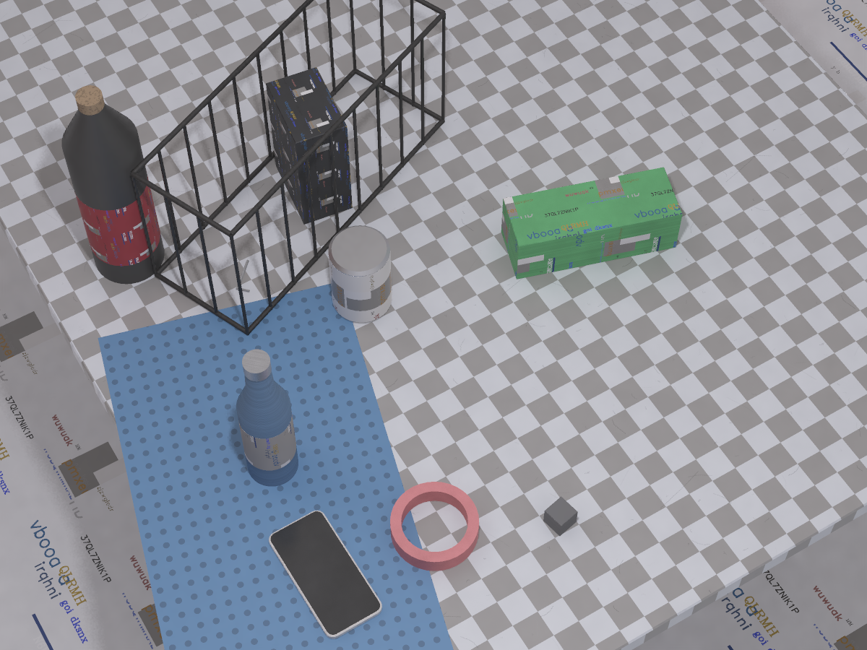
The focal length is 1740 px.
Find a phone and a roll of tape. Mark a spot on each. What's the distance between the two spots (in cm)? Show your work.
Phone: pixel (325, 574), depth: about 195.7 cm
Roll of tape: pixel (435, 495), depth: about 200.4 cm
Gap across the image: about 15.0 cm
Depth gap = 200.4 - 195.7 = 4.7 cm
Total distance = sqrt(gap across the image^2 + depth gap^2) = sqrt(15.0^2 + 4.7^2) = 15.7 cm
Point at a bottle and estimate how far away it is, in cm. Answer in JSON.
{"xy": [110, 189], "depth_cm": 201.6}
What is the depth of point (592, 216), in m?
2.146
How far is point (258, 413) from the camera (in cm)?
189.6
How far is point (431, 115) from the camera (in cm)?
231.8
